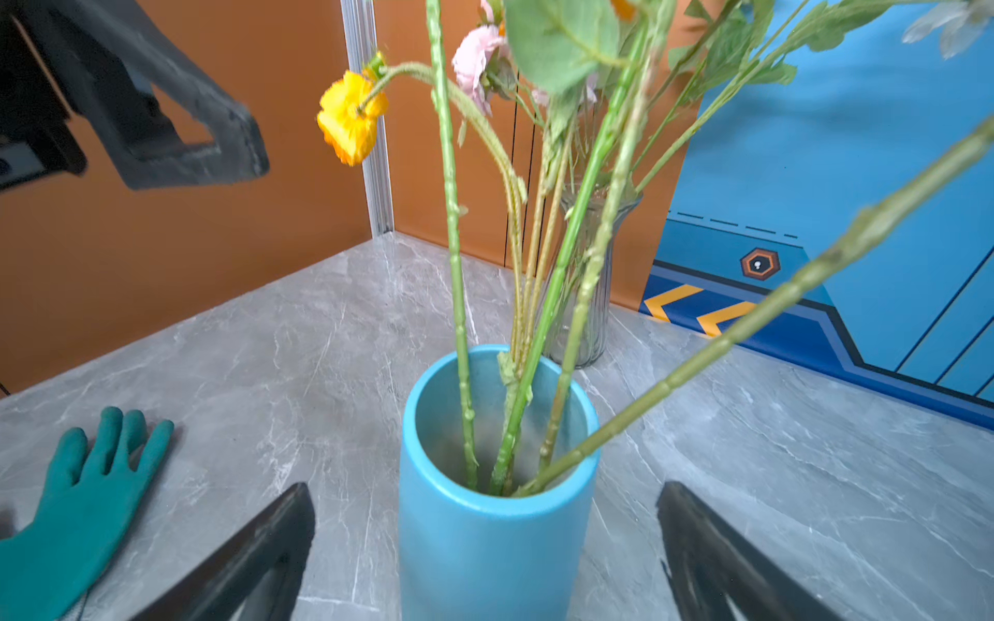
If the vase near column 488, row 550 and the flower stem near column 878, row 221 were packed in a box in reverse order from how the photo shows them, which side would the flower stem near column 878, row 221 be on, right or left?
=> Left
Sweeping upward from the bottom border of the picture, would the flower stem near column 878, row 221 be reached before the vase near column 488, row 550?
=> No
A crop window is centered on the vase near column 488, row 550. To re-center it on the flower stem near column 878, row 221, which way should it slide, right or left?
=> Right
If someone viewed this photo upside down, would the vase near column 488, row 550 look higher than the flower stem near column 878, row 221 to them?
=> Yes
